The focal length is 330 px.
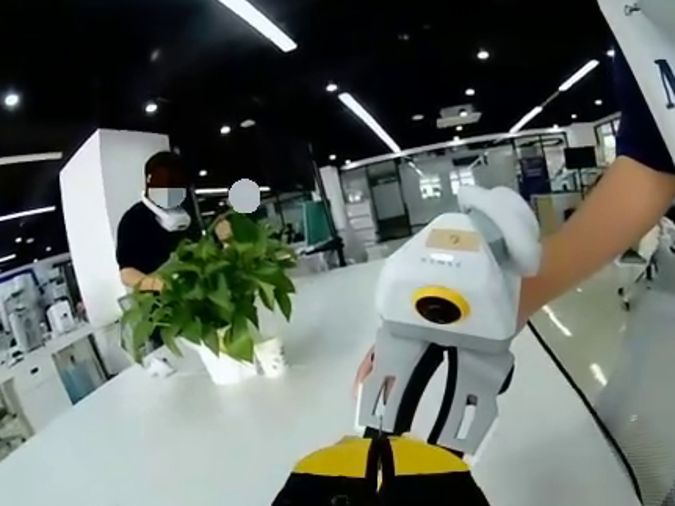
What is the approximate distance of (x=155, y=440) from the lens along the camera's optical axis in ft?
1.494

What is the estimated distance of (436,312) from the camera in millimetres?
157

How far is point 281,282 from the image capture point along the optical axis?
0.639 metres

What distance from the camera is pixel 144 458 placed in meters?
0.402

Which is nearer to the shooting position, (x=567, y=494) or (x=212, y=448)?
(x=567, y=494)

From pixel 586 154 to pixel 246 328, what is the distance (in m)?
5.246

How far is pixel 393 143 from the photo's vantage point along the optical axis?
5.253 metres

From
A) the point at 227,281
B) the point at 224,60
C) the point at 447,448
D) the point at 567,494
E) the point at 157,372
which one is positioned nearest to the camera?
the point at 447,448

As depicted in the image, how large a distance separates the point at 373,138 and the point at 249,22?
3.574 m

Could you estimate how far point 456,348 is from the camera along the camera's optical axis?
17.7cm

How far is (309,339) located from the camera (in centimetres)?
81.5

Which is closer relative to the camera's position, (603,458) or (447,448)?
(447,448)

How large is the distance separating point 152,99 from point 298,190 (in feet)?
7.206

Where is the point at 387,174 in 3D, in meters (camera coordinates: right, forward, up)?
(0.803, 5.335, 1.306)

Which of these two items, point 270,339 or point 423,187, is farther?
point 423,187

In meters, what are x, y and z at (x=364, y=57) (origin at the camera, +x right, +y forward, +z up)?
(0.227, 3.201, 2.180)

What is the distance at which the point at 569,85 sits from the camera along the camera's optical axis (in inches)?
137.15

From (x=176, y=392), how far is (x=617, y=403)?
0.825m

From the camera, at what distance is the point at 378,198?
539.2cm

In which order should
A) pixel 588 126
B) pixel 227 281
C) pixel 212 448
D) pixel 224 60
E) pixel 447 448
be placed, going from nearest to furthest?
pixel 447 448 < pixel 212 448 < pixel 227 281 < pixel 224 60 < pixel 588 126

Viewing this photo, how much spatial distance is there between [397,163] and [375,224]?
1.081 m

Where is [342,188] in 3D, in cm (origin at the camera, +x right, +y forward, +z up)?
(6.6, 550.6, 108.2)

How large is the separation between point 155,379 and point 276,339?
0.431m
